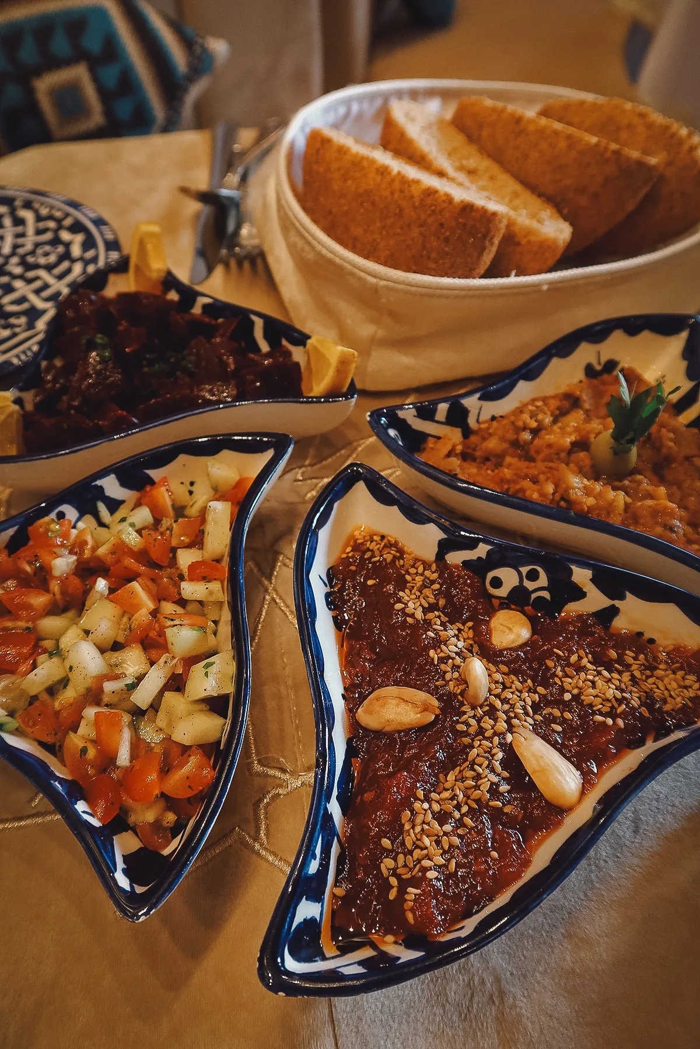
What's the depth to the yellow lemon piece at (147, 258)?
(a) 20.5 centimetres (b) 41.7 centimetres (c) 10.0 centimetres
(b) 41.7 centimetres

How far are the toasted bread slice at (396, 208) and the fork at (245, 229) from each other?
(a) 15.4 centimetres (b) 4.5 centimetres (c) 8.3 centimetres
(a) 15.4 centimetres

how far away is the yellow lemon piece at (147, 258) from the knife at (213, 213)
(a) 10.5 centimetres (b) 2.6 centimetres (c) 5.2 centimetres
(a) 10.5 centimetres

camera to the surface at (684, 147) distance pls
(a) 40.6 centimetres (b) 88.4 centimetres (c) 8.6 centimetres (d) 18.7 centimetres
(a) 40.6 centimetres

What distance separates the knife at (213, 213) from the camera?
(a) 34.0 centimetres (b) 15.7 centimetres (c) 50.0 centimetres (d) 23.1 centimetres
(c) 50.0 centimetres

